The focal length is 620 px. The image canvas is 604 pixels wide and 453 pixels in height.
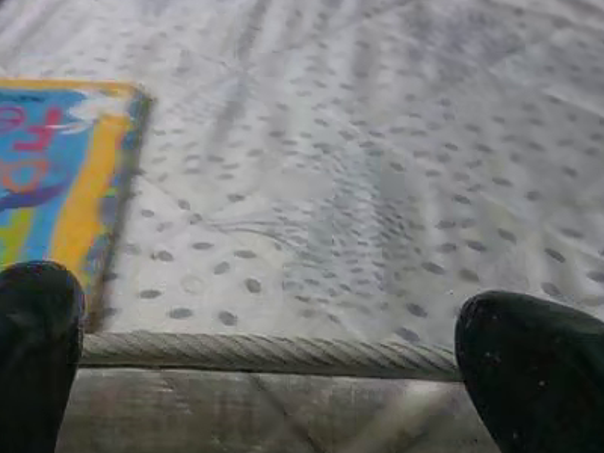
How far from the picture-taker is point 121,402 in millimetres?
203

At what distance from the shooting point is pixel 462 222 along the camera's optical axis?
0.265 meters

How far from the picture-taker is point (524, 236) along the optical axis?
0.259m

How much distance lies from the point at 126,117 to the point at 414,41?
0.190 metres

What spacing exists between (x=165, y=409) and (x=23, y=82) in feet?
0.744

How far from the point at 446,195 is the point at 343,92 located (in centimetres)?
10.1

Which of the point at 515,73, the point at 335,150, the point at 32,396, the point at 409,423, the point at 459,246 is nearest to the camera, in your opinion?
the point at 32,396

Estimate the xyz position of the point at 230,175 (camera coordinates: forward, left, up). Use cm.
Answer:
(29.0, 3.4, 2.3)

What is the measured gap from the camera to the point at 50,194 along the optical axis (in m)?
0.262

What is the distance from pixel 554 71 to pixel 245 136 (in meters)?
0.184

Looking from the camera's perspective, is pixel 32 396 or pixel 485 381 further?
pixel 485 381

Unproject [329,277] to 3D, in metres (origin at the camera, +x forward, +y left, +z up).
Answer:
(0.237, -0.010, -0.020)

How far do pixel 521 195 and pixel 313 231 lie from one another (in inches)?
3.74

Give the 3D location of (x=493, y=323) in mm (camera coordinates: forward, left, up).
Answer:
(92, -28, -14)

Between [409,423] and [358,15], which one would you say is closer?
[409,423]

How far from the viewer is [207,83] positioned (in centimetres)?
35.9

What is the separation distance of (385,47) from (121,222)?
0.213 m

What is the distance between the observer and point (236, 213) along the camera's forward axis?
26.7cm

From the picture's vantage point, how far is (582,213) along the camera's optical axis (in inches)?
10.67

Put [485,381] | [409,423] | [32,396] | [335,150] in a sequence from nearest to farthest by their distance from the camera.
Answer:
1. [32,396]
2. [485,381]
3. [409,423]
4. [335,150]

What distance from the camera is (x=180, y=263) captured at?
0.242m

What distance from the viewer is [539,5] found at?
1.459ft
